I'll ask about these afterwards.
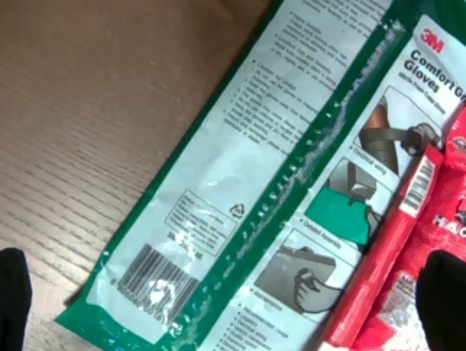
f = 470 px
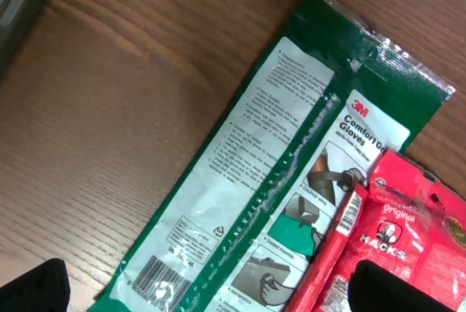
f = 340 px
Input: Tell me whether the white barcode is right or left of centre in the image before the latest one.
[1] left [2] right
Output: 1
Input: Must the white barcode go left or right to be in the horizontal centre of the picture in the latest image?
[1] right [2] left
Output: 1
